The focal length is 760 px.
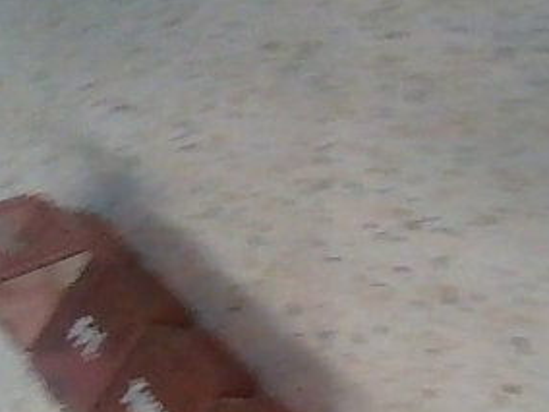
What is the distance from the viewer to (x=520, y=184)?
181 millimetres

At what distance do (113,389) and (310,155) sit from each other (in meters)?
0.08

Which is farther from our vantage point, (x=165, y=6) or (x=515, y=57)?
(x=165, y=6)

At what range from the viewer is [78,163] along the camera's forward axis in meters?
0.26

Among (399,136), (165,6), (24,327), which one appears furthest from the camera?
(165,6)

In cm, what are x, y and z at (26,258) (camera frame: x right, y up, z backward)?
(-6.4, -1.4, -21.2)

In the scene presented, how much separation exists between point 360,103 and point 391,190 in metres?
0.03

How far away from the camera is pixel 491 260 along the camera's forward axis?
182 mm

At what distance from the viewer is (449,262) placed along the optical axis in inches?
7.39

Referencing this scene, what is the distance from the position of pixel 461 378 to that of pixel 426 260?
3.1 cm

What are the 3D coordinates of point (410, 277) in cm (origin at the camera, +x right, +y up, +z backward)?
(3.5, -1.8, -19.3)

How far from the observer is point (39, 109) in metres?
0.28

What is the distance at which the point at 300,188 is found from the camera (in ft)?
0.70

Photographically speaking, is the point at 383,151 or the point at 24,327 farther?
the point at 24,327

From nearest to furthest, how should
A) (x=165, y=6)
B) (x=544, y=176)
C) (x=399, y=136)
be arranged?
(x=544, y=176) < (x=399, y=136) < (x=165, y=6)

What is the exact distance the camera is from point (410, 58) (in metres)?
0.20

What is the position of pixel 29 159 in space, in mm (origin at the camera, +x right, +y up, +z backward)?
(-81, 15, -273)

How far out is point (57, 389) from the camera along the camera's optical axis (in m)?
0.22

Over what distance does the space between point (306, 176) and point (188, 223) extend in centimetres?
4.1

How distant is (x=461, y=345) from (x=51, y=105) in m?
0.16

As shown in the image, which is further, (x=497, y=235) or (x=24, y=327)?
(x=24, y=327)

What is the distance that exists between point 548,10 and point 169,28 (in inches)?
4.73

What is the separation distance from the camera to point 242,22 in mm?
234
